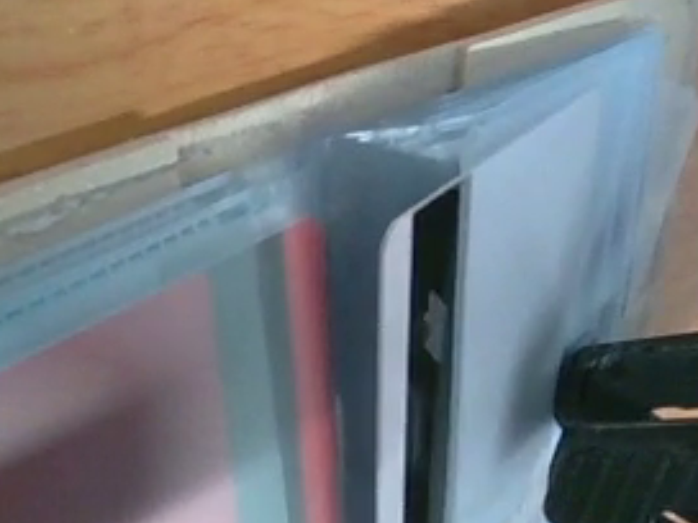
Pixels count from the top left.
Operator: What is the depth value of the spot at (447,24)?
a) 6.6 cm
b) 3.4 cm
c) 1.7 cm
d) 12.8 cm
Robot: d
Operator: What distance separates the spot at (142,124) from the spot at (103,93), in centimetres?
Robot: 0.5 cm
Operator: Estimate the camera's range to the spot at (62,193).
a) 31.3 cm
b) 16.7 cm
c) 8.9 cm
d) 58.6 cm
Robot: c
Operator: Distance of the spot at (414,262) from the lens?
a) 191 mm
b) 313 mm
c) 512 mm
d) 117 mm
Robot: d
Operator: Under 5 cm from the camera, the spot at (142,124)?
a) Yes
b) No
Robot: b
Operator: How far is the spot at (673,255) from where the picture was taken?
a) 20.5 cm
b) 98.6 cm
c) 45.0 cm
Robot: a
